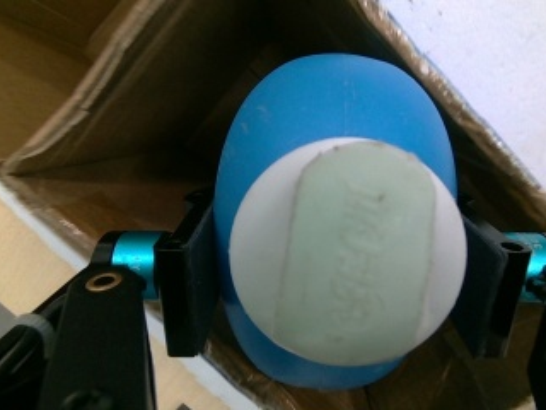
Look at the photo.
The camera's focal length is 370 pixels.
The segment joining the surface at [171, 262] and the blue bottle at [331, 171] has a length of 4 cm.
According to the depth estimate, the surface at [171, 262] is 8 cm from the camera.
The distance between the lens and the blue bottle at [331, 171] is 6 cm.
